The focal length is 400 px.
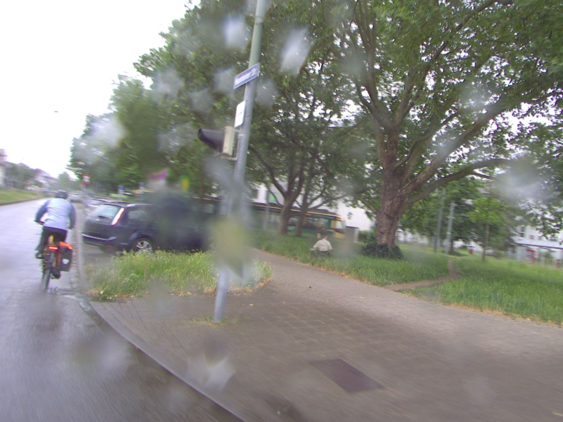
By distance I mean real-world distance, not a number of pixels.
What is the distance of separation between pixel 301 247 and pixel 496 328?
10181 millimetres

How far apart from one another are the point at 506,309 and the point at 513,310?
0.13 meters

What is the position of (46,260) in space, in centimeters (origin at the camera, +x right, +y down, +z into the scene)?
(-367, 76, 661)

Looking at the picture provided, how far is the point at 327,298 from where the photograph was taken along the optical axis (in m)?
8.50

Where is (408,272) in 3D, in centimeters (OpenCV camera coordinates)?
(414, 193, 1262)

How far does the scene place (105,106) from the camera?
131 ft

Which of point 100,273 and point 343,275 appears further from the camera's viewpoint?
point 343,275

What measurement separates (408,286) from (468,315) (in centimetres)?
347

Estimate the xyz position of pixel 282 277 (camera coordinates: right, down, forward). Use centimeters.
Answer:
(5, 175, 1091)

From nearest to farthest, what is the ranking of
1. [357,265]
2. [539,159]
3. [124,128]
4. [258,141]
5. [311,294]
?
[311,294]
[357,265]
[539,159]
[258,141]
[124,128]

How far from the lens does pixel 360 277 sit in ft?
38.7

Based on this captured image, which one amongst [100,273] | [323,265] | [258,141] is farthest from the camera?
[258,141]

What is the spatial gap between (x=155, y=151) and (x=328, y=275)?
34754 mm

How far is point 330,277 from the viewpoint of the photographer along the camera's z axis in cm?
1166

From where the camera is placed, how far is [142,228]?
11.3 meters

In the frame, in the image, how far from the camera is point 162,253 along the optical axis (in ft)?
34.5

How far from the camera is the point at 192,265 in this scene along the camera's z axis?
912 cm

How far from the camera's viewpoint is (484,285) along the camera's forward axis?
10.9 metres

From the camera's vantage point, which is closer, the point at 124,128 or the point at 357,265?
the point at 357,265

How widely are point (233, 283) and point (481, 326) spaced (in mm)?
4963

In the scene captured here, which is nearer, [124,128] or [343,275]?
[343,275]

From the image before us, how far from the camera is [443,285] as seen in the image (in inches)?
457

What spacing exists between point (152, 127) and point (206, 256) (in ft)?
85.9
